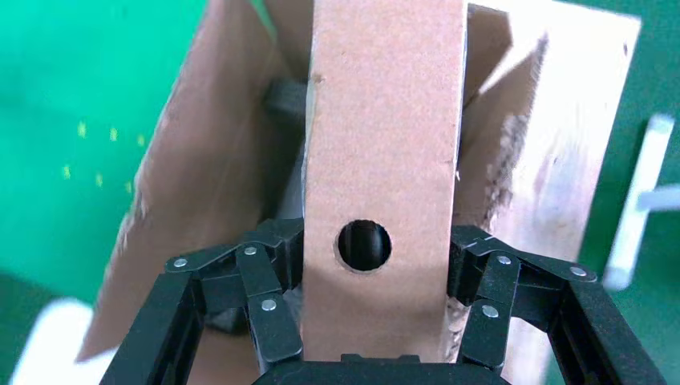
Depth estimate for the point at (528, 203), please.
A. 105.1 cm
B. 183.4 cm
A
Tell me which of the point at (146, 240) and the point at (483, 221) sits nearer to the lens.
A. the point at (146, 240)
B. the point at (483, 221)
B
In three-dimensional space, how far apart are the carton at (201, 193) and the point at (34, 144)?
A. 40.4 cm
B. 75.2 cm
A
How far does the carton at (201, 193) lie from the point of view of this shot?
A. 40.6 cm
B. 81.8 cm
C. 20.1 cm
A
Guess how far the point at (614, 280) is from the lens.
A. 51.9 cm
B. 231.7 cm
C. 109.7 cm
C
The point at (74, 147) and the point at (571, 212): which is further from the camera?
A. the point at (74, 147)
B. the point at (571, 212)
B
